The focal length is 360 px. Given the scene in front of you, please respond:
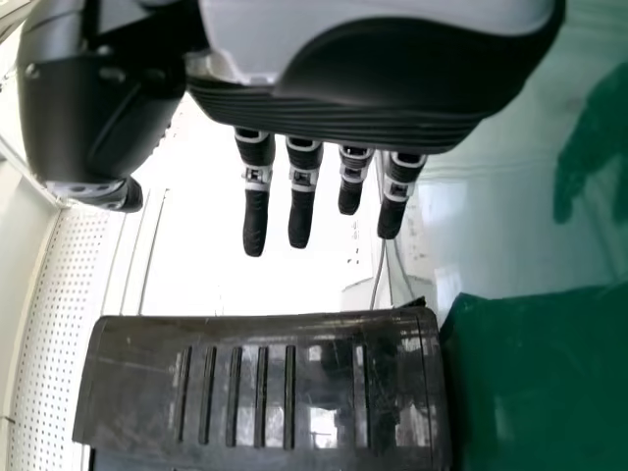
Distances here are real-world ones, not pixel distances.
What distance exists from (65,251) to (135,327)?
1.057m

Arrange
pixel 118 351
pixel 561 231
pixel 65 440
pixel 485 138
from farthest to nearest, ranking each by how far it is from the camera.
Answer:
pixel 65 440
pixel 118 351
pixel 485 138
pixel 561 231

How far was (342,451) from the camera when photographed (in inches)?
7.38

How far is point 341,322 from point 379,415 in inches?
2.68

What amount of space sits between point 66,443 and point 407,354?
0.975 meters

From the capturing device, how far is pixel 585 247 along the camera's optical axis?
0.288ft

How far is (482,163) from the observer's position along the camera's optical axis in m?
0.177

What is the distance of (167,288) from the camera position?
0.904m

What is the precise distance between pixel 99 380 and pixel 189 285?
716 millimetres

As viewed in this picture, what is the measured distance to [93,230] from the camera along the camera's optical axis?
1.052m

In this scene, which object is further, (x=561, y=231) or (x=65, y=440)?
(x=65, y=440)

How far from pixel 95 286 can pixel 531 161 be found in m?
1.141

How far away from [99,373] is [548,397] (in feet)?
0.931

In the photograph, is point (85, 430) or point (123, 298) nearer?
point (85, 430)

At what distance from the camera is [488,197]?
17.2 centimetres

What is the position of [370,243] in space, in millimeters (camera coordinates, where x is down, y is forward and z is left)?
(76, 853, -104)

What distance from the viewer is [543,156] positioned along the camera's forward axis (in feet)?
0.366

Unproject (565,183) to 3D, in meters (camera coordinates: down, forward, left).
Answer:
(-0.009, 0.098, -0.075)

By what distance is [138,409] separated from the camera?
205mm

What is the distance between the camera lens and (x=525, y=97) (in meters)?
0.119

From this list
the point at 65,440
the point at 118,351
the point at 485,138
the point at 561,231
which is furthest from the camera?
the point at 65,440

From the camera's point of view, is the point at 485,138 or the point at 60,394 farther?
the point at 60,394

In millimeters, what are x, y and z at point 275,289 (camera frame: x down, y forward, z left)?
(192, 869, 127)
